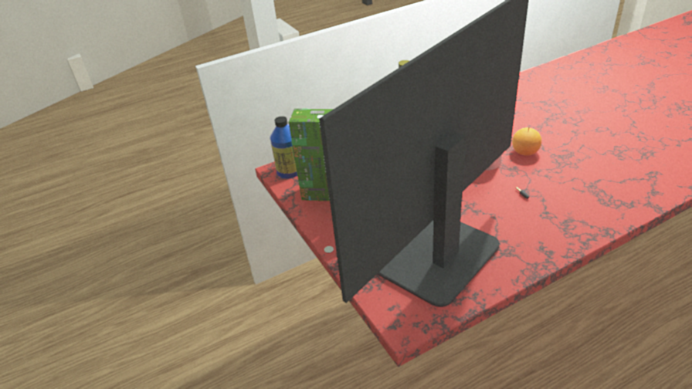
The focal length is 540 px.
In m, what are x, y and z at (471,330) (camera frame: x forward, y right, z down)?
(1.834, 0.423, 0.460)

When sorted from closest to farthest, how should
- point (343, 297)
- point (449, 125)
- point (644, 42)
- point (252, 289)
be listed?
1. point (343, 297)
2. point (449, 125)
3. point (644, 42)
4. point (252, 289)

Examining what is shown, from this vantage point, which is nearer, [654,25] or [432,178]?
[432,178]

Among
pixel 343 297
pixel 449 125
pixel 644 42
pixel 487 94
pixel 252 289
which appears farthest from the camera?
pixel 252 289

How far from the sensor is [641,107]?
1453 millimetres

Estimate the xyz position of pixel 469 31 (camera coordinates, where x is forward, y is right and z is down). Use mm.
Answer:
(841, 191, -253)

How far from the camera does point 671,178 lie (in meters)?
1.211

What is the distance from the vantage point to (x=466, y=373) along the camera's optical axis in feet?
5.608

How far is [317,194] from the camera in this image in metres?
1.240

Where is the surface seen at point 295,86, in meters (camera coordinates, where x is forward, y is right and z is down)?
(1.717, -0.160, -0.340)

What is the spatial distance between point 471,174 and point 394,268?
23.5cm

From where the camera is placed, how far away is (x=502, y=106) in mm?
1046

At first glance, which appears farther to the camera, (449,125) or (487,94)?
(487,94)

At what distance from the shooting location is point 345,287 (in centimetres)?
83.3

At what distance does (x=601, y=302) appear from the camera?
6.169 feet

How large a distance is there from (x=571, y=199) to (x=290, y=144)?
640 millimetres

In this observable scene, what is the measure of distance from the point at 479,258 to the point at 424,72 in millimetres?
429

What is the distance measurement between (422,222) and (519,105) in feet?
2.368

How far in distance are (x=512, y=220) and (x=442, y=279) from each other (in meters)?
0.235

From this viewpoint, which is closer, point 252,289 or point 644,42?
point 644,42

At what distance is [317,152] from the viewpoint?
1166 mm

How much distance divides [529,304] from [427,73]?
1348 millimetres

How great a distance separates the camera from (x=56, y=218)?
2515 mm
